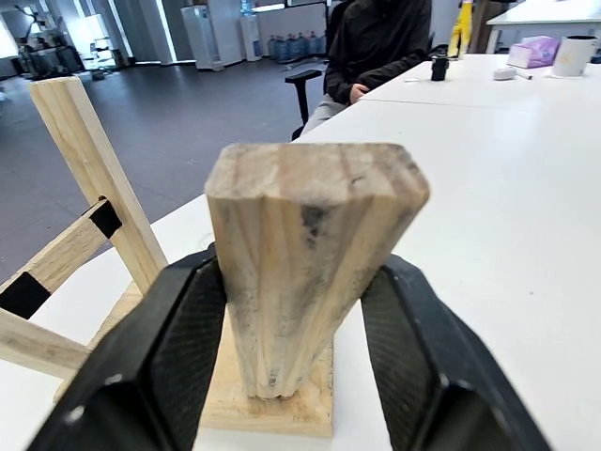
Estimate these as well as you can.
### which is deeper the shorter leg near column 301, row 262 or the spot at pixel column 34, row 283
The spot at pixel column 34, row 283.

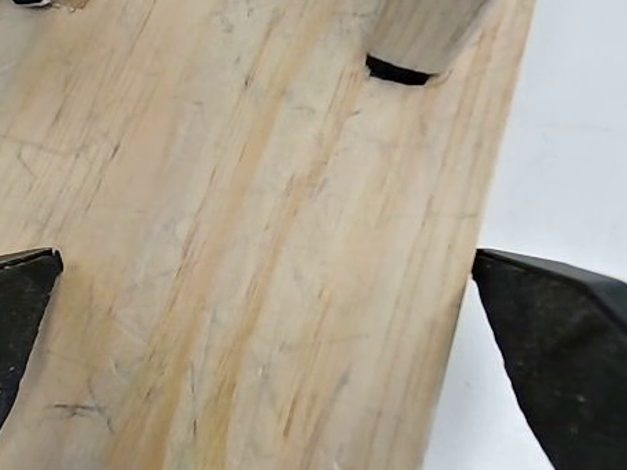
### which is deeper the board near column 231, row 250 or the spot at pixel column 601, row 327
The board near column 231, row 250.

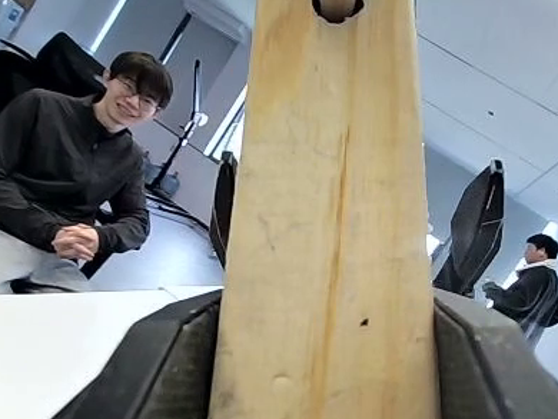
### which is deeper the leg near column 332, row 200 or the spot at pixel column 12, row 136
The spot at pixel column 12, row 136.

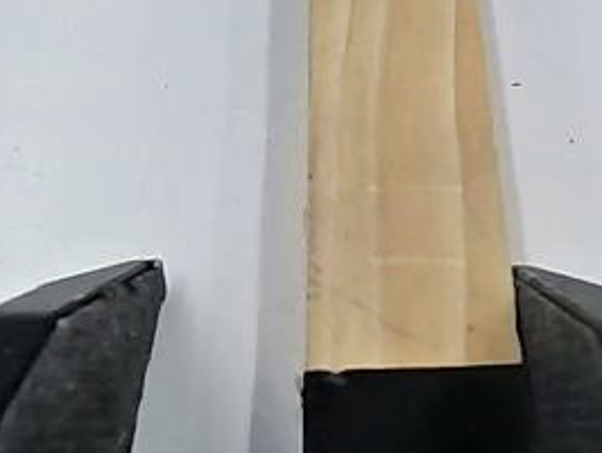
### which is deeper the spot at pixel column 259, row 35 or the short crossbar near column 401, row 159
The spot at pixel column 259, row 35.

